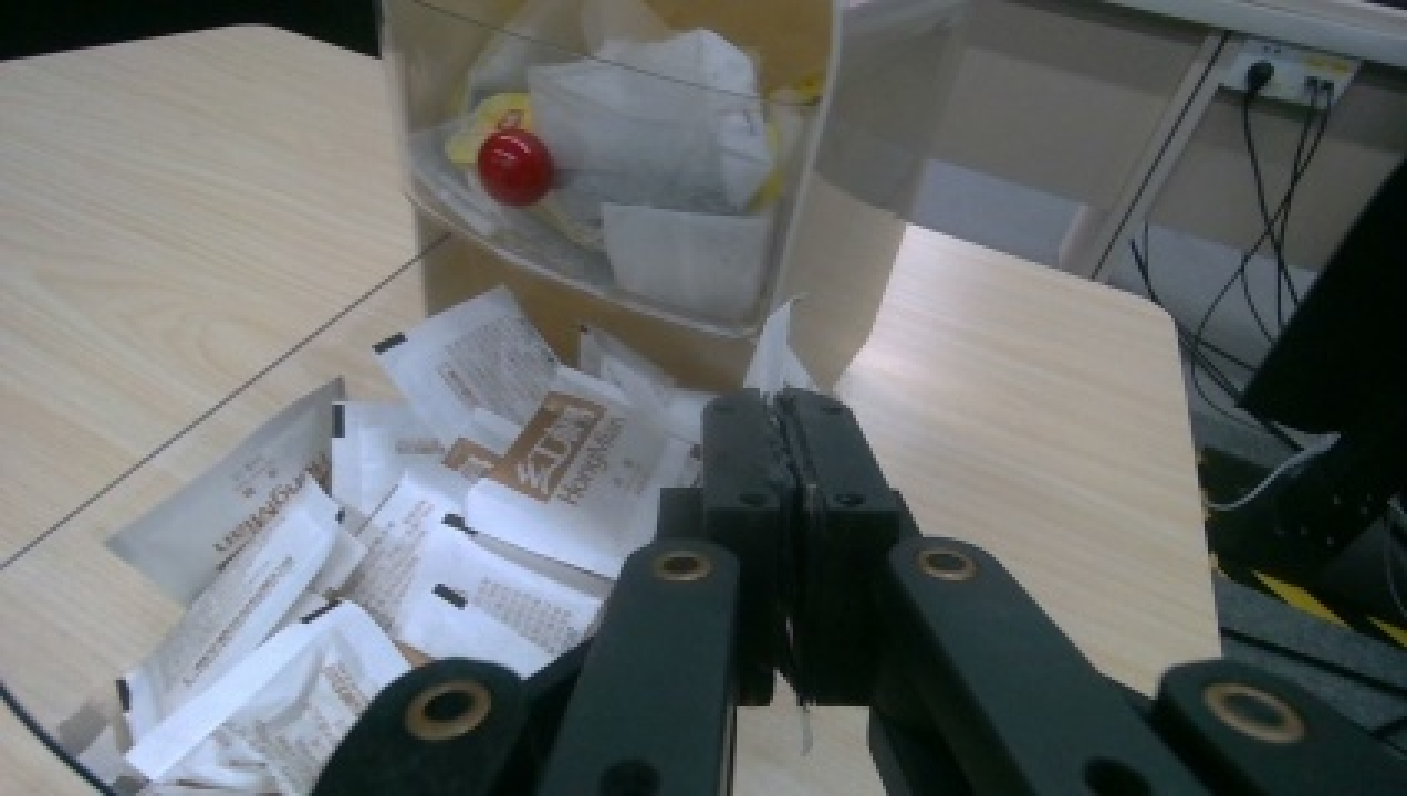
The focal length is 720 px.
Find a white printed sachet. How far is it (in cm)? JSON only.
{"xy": [565, 502], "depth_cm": 19.4}
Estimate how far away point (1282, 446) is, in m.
1.39
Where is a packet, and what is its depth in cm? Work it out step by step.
Position in the image: (237, 611)
Endpoints: (131, 727), (335, 504)
Span in pixels = sqrt((335 - 131)**2 + (727 - 504)**2) = 302 px
Physical span ~ 7.2 cm
Depth = focal length * physical span / span in pixels = 720 * 7.2 / 302 = 17.2 cm
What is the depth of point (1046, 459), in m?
0.32
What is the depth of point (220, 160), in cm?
43.1
